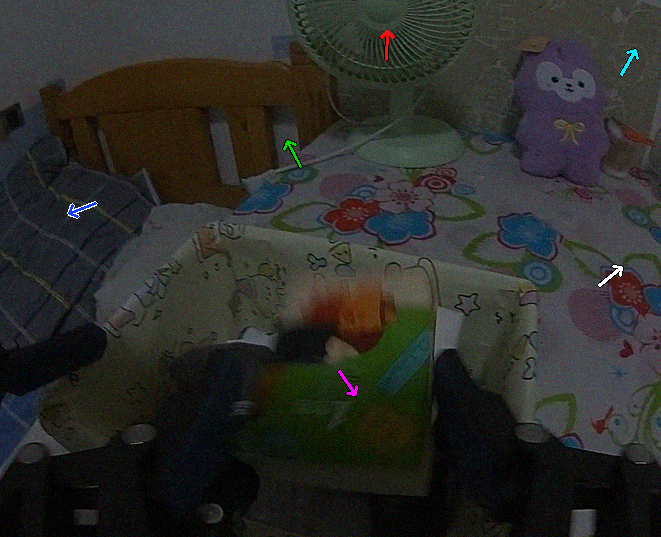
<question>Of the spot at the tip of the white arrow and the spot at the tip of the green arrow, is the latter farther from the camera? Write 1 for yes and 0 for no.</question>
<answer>1</answer>
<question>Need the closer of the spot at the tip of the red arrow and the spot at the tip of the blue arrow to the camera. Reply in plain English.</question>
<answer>The spot at the tip of the red arrow, by the look of it.</answer>
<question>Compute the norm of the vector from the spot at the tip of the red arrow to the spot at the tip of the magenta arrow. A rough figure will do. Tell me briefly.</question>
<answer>Approximately 381 mm.</answer>
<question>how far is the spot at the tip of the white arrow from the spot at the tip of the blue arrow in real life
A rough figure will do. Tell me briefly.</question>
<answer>approx 999 mm</answer>
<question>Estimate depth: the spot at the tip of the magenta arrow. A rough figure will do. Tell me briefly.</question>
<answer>108 mm, roughly.</answer>
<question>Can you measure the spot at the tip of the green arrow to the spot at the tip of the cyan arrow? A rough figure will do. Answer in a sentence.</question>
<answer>I get 661 mm.</answer>
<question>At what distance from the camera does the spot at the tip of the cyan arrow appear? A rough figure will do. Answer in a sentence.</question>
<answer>I'd estimate 391 mm.</answer>
